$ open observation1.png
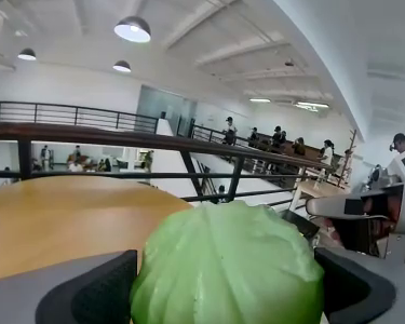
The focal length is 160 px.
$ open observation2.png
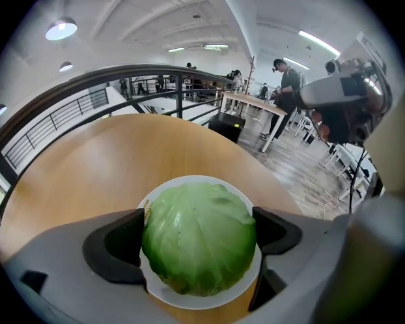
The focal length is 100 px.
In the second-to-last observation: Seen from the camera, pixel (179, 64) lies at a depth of 5.77 metres.
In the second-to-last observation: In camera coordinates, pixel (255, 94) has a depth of 6.45 metres.
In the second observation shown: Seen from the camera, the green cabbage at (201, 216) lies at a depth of 0.08 metres.
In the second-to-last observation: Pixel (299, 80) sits 4.40 metres from the camera.
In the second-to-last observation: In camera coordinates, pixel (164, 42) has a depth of 4.89 metres.
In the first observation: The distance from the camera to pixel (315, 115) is 5.08 metres.
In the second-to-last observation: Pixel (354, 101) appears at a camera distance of 2.30 metres.
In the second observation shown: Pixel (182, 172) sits 0.15 metres from the camera.
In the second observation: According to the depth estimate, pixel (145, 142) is 0.19 metres from the camera.
